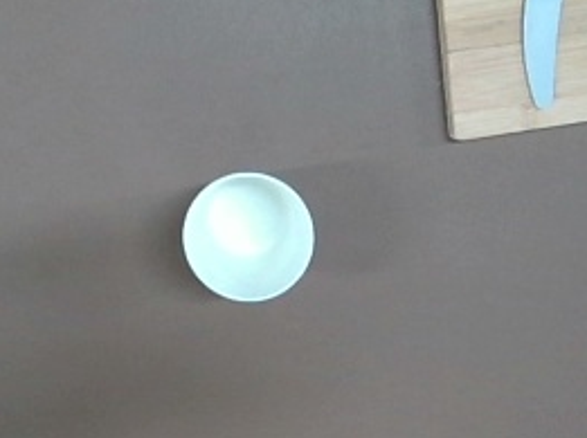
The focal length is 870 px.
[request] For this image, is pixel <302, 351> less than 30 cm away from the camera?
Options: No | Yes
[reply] No
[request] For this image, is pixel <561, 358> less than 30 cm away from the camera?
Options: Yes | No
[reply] No
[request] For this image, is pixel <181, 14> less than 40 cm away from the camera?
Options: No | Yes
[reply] No
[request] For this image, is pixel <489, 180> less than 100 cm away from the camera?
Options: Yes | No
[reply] Yes
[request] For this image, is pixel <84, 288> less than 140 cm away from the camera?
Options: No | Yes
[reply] Yes
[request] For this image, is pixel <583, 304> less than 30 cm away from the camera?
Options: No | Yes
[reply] No
